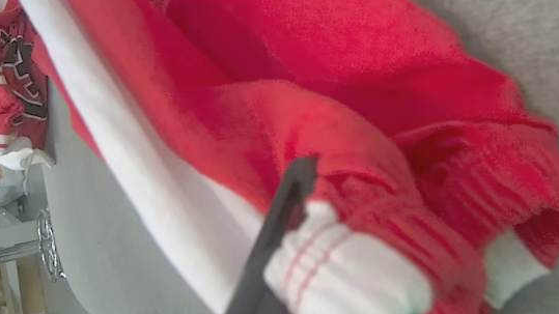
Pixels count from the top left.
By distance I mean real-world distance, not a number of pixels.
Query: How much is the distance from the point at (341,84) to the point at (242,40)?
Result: 52 millimeters
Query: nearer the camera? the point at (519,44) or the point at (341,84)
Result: the point at (519,44)
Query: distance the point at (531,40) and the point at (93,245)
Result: 449 millimeters
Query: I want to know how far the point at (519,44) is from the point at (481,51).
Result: 10 millimeters
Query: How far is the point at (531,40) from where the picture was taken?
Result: 109 millimeters
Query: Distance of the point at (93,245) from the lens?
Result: 482 millimeters
